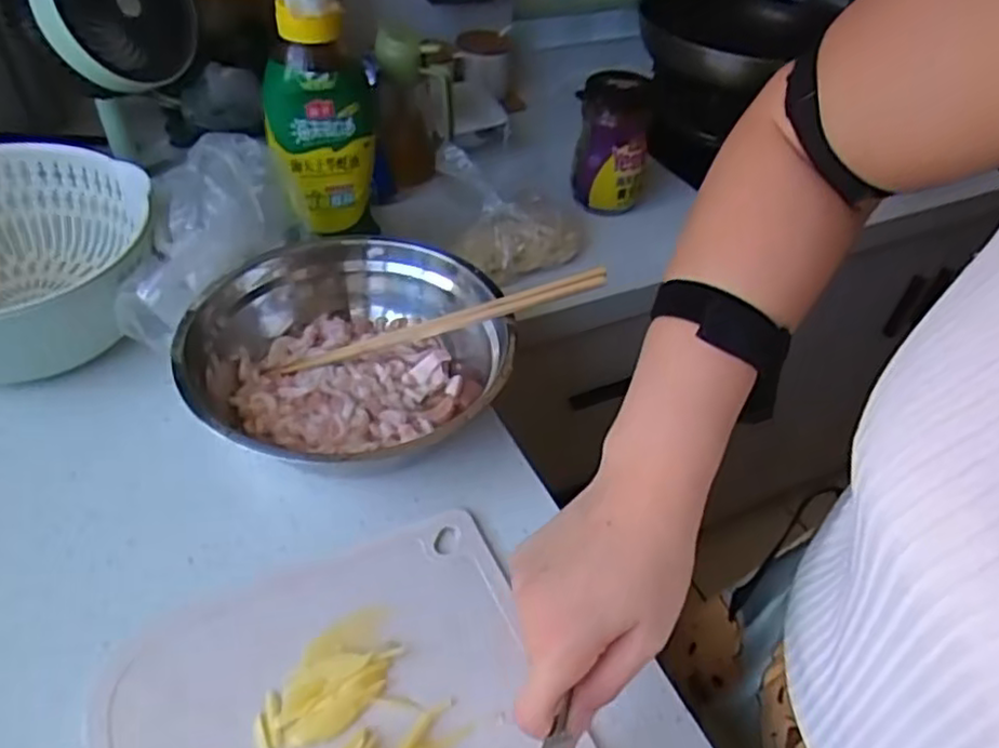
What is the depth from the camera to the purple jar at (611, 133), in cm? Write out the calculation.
Opposite edges: (615, 69), (606, 214)
Physical size across the line of sight ~ 17.8 cm
Size in pixels = sqrt((615 - 606)**2 + (214 - 69)**2) = 145 px
Focal length ~ 720 px
Distance from the camera = focal length * physical size / size in pixels = 720 * 17.8 / 145 = 88.4 cm
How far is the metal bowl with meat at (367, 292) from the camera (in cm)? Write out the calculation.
Opposite edges: (169, 355), (513, 355)
Physical size across the line of sight ~ 28.0 cm
Size in pixels = 513 - 169 = 344 px
Distance from the camera = focal length * physical size / size in pixels = 720 * 28.0 / 344 = 58.6 cm
